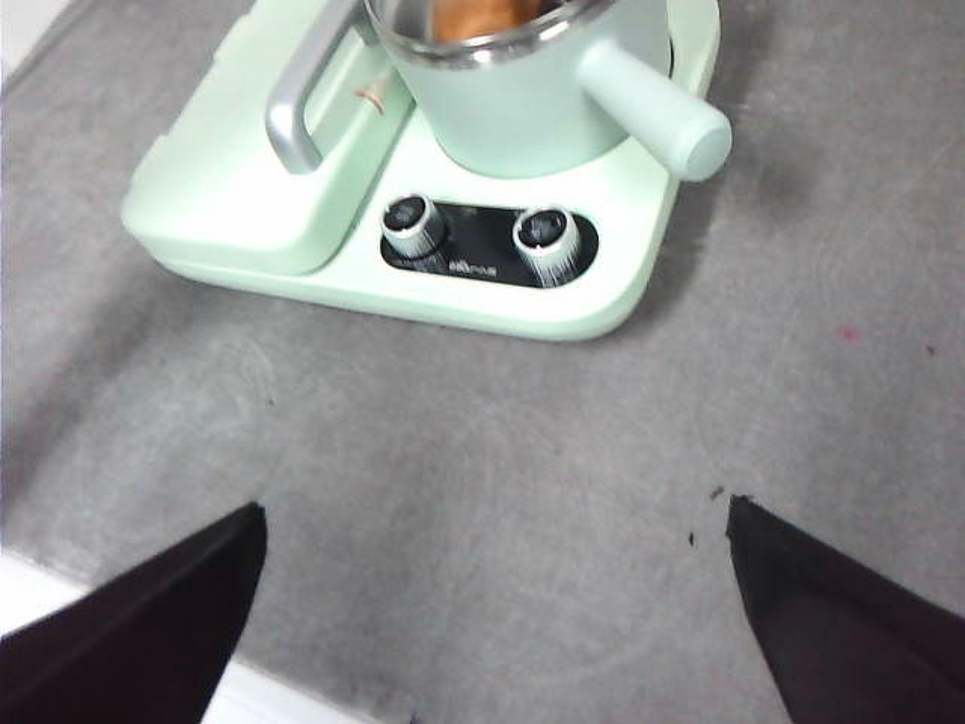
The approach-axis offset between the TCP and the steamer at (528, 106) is 26.8cm.
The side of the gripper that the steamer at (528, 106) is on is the right.
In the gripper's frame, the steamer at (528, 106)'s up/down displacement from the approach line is 6.7cm up.
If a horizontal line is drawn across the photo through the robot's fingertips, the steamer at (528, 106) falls above it.
